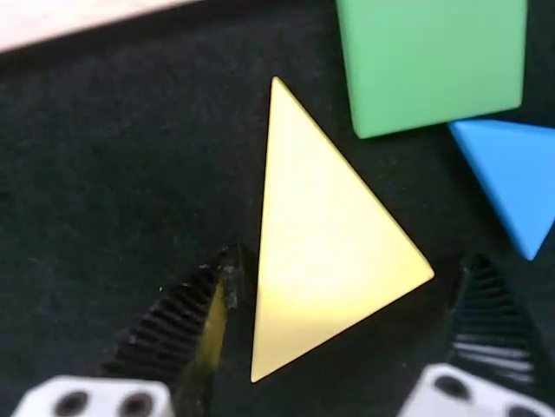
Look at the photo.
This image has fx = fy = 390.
Can you tell if pixel (155, 229) is closer to the camera than pixel (398, 400)? (yes/no)
Yes

distance from camera to pixel (303, 172)?
4.2 in

Distance of pixel (286, 53) from camera < 8 in? (yes/no)
Yes

Not the pixel distance, the real one: how far is pixel (155, 229) from pixel (37, 240)?
1.4 in

How far is it from pixel (303, 172) over to pixel (286, 53)?
1.2 in

Distance from camera to pixel (37, 240) minus distance to pixel (117, 82): what is it?
0.8 in

depth from camera for pixel (111, 86)
3.8 in

